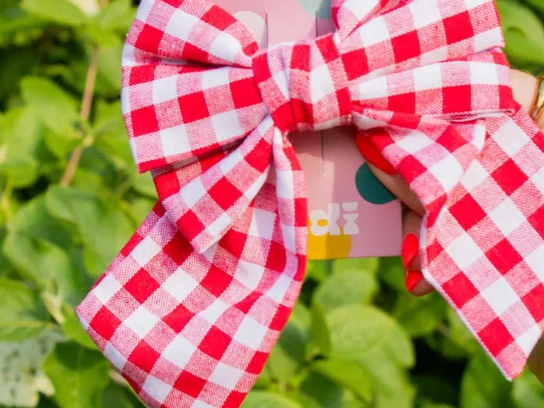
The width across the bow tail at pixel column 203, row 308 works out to 61 mm.
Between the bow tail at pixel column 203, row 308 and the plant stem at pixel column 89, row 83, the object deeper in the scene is the plant stem.
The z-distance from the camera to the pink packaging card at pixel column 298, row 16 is 414 mm.
